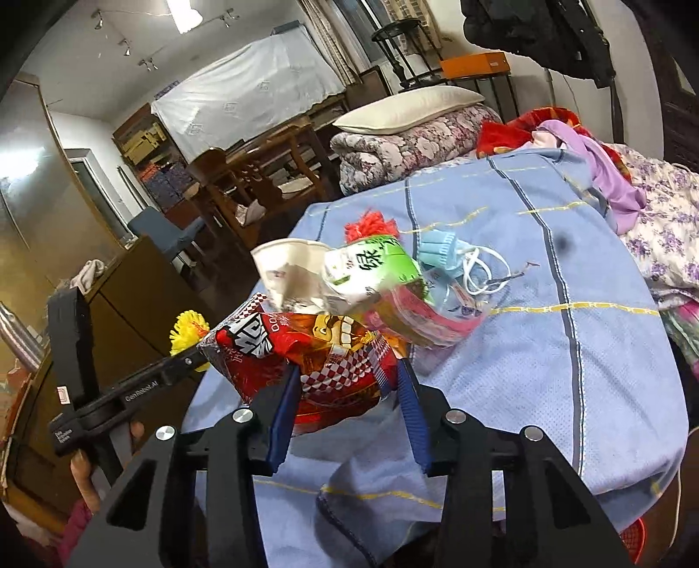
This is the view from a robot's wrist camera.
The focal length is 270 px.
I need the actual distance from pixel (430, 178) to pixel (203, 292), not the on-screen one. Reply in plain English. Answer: It's about 202.8 cm.
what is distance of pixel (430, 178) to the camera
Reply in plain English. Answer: 42.7 cm.
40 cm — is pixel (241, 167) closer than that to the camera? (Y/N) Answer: N
